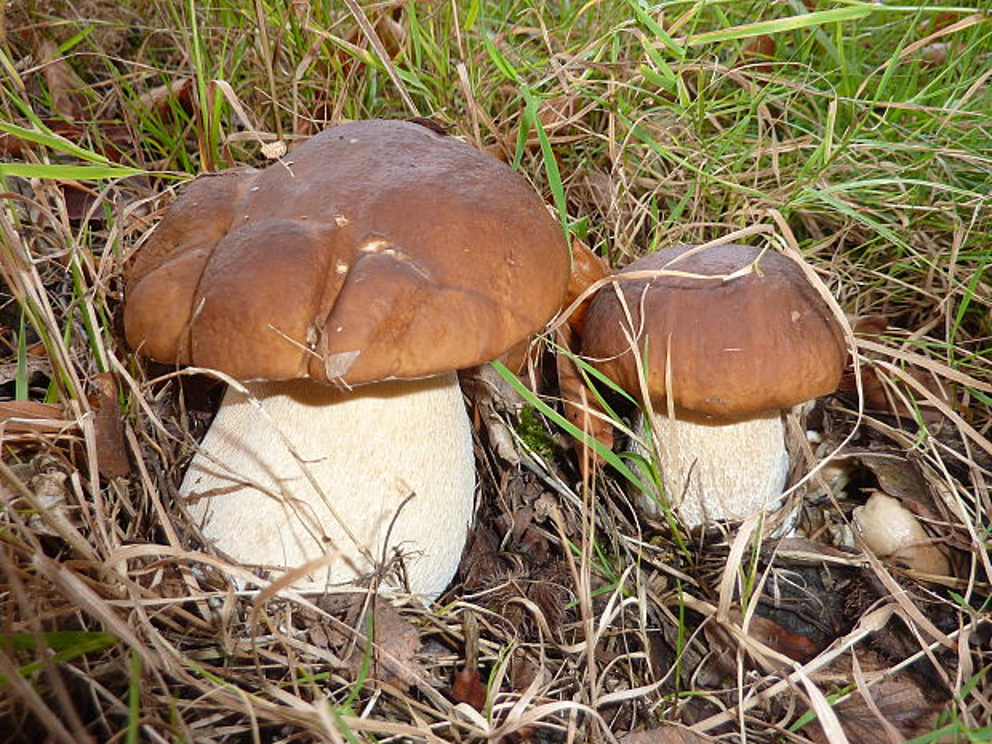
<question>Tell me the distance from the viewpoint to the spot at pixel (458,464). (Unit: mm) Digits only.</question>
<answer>325</answer>
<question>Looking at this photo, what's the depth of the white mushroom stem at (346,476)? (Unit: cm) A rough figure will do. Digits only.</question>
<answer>30</answer>
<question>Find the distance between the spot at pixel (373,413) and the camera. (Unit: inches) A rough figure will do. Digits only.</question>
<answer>12</answer>
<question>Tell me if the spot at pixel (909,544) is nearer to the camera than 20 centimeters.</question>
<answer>no</answer>
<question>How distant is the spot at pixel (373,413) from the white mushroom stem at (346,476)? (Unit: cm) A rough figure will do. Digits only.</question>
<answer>2</answer>
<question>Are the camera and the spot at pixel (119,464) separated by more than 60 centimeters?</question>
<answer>no</answer>
